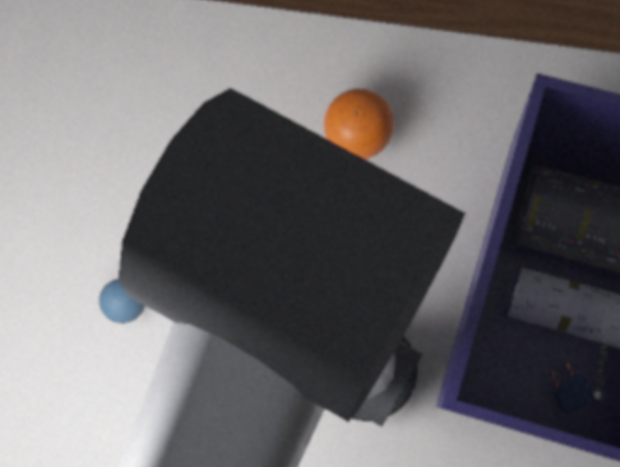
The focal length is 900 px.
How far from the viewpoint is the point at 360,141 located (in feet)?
3.123

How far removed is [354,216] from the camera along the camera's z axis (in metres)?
0.276

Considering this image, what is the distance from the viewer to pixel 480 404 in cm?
94.5

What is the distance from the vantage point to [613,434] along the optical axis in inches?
36.32

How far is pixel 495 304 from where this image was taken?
962mm

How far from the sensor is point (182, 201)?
0.279m

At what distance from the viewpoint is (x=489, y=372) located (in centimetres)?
95.0

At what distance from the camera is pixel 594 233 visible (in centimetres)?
88.5
